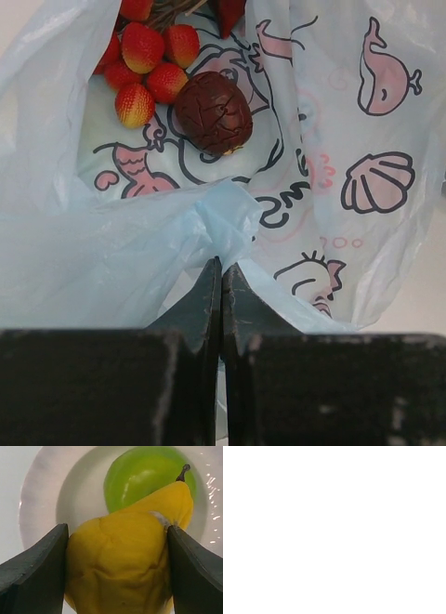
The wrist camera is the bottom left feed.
Between the lemon located at (117, 581) and the plate located at (41, 489), the greater distance from the camera belongs to the plate.
Between the spot at (205, 612) and the spot at (17, 507), the nearer to the camera turns out to be the spot at (205, 612).
In the comparison between the spot at (208, 481) and the spot at (131, 458), the closer to the camera is the spot at (131, 458).
From the lens, the spot at (110, 563) is about 4.8 inches away.
As far as I can tell, the spot at (78, 513) is 10.8 inches from the camera.
